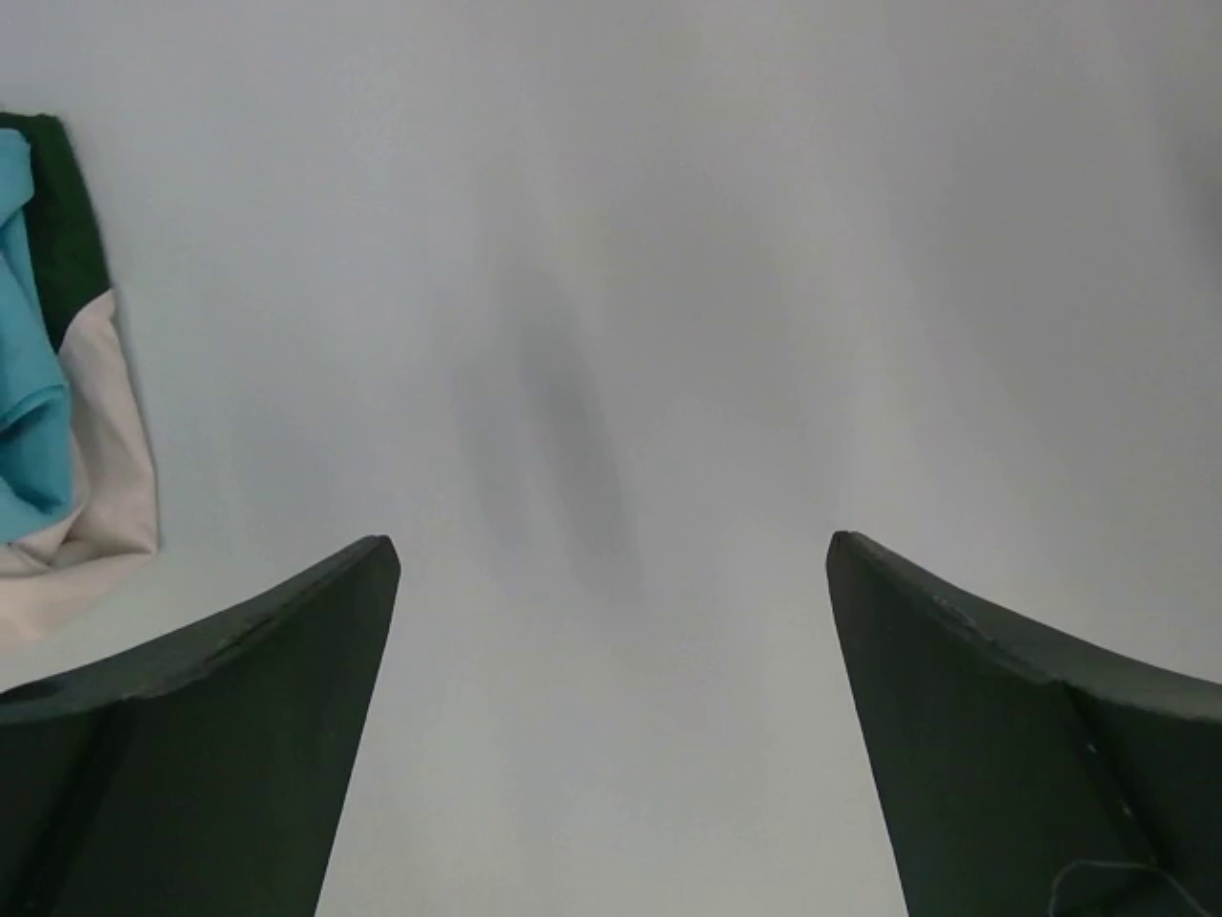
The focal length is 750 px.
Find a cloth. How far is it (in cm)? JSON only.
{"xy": [65, 564], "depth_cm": 32.2}
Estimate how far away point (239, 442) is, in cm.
34.2
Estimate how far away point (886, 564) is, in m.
0.125
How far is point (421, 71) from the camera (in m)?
0.326
